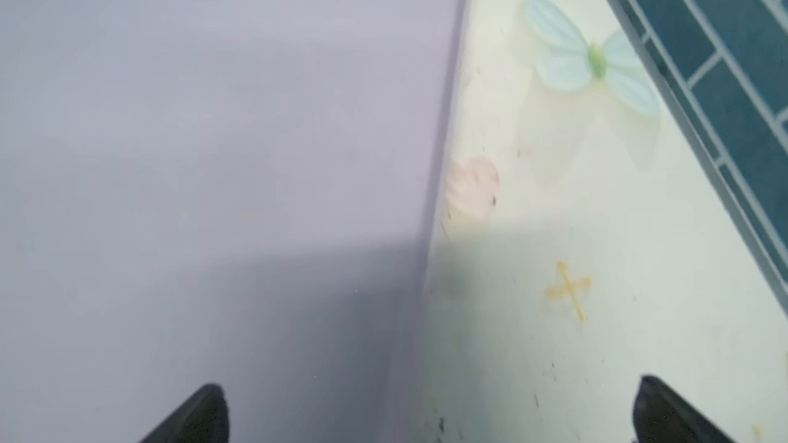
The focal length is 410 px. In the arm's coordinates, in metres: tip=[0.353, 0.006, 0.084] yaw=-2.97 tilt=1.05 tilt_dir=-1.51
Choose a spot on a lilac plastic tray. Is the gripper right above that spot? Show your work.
Lilac plastic tray: at (142, 60)
Spot straight below the gripper: (383, 420)
Offset right in the picture ~ -0.123 m
Offset up in the picture ~ 0.139 m
Picture right, in the arm's axes = (cos(yaw), sin(yaw)) = (cos(-2.97), sin(-2.97)) = (-0.985, -0.171)
Picture up, in the arm's axes = (-sin(yaw), cos(yaw)) = (0.171, -0.985)
Move = offset right * picture right + offset up * picture up = -0.123 * (-0.985, -0.171) + 0.139 * (0.171, -0.985) = (0.145, -0.116) m
New position = tip + move = (0.353, 0.006) + (0.145, -0.116) = (0.498, -0.110) m
Length of the move = sqrt(0.145**2 + (-0.116)**2) = 0.186 m
Lined up (within 0.02 m)? 0.186 >= 0.02, so no
